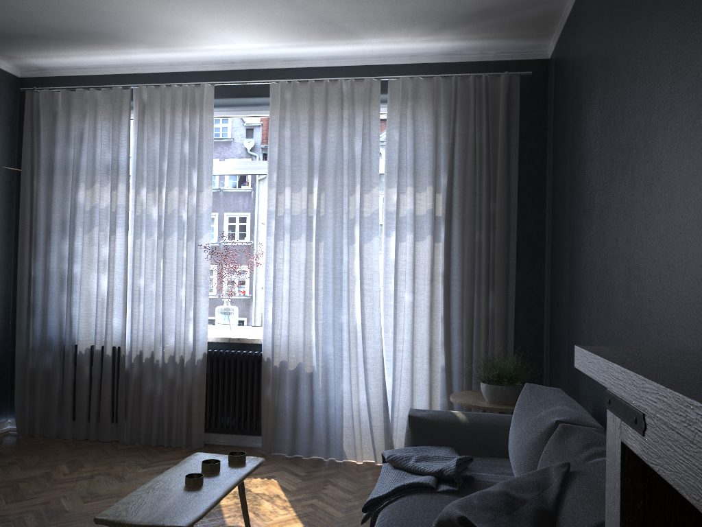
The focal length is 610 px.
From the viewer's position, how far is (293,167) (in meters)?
4.49

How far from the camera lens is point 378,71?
4.63 m

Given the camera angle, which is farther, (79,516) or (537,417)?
(79,516)

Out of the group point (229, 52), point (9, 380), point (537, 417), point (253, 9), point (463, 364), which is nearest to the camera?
point (537, 417)

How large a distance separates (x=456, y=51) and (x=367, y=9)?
36.8 inches

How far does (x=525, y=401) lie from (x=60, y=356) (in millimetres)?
3701

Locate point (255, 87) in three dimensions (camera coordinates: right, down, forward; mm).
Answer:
(-753, -1461, 4785)

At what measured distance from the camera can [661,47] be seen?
2.04 m

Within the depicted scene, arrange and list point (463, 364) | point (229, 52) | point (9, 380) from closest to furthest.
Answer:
point (463, 364) < point (229, 52) < point (9, 380)

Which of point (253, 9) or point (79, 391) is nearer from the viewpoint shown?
point (253, 9)

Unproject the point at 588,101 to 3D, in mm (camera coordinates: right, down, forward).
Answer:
(1225, -883, 3135)

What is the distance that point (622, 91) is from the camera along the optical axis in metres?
2.50

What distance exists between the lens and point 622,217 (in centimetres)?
248

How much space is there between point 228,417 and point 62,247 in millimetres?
1893

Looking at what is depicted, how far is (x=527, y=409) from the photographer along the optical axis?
2719mm

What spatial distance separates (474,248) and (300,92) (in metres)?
1.73

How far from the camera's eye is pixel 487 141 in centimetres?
427

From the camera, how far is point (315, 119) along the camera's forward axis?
4.52 meters

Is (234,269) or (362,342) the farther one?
(234,269)

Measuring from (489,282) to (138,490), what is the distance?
111 inches

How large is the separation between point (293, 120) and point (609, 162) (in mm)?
2477

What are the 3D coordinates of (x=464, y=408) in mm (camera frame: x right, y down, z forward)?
(795, 948, 4262)

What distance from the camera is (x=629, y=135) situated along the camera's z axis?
7.86ft
